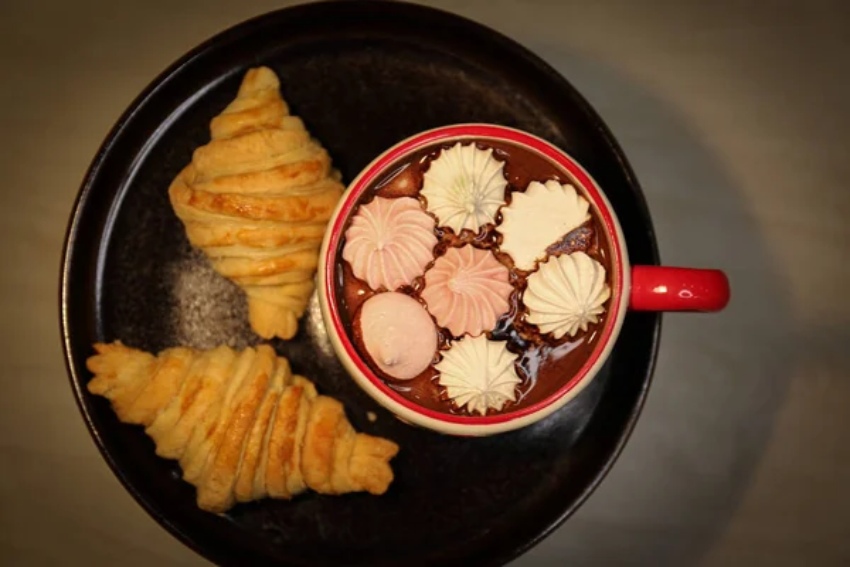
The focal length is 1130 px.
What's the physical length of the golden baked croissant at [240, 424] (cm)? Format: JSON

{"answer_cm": 10.3}

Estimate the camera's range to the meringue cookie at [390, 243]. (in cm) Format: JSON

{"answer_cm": 33.5}

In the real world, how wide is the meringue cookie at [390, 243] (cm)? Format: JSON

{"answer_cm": 2.8}

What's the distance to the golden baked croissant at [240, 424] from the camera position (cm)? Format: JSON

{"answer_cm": 35.6}

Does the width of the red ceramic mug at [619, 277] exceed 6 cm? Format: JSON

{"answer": true}

